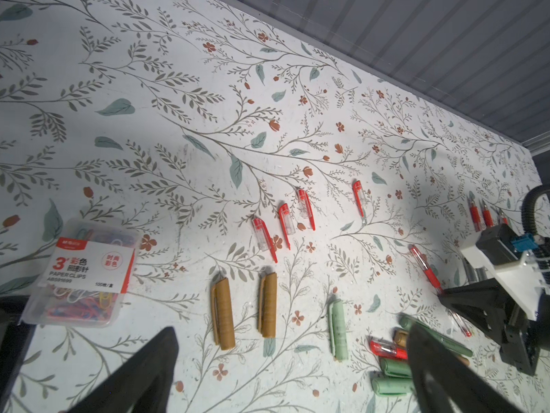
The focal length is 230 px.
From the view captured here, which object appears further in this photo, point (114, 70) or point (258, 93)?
point (258, 93)

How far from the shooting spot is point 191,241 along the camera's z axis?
0.234 meters

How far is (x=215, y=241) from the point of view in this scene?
242 millimetres

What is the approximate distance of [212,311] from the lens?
21.8 centimetres

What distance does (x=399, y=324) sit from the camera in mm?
295

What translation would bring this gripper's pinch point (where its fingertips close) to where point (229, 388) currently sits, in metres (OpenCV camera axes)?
(-0.046, 0.101, 0.114)

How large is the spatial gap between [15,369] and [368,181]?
39.4 cm

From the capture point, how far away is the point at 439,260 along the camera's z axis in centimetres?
36.0

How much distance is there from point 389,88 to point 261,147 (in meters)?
0.330

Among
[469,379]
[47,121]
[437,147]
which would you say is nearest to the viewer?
[469,379]

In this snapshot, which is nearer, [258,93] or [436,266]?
[258,93]

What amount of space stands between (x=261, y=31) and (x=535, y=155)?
901 mm

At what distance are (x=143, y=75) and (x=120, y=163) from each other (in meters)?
0.103

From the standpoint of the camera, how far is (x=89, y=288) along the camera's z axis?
0.575 ft

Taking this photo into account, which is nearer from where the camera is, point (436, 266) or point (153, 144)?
point (153, 144)

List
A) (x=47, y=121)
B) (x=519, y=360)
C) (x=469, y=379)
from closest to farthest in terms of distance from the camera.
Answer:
1. (x=469, y=379)
2. (x=47, y=121)
3. (x=519, y=360)

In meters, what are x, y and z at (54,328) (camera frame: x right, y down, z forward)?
(-0.163, 0.085, 0.183)

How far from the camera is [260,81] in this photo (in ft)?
1.076

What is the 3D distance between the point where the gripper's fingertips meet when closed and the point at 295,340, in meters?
0.168

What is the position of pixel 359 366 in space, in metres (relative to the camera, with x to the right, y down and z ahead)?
(0.098, 0.171, 0.258)

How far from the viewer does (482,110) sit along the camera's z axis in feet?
1.897

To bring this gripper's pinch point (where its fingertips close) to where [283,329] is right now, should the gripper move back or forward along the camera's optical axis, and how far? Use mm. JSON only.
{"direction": "forward", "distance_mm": 146}

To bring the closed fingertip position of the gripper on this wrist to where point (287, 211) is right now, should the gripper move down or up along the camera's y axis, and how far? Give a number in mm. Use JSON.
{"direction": "up", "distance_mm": 45}

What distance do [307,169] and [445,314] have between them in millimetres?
291

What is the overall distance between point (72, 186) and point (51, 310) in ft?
0.321

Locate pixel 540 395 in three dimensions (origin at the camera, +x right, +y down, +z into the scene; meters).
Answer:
(0.444, 0.294, 0.355)

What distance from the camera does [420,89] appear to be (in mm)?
531
